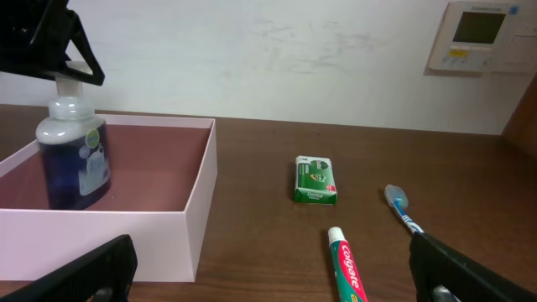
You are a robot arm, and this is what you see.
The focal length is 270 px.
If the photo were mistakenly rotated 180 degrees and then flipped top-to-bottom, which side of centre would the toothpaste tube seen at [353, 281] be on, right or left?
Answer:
left
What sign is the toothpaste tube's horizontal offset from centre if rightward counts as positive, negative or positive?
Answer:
positive
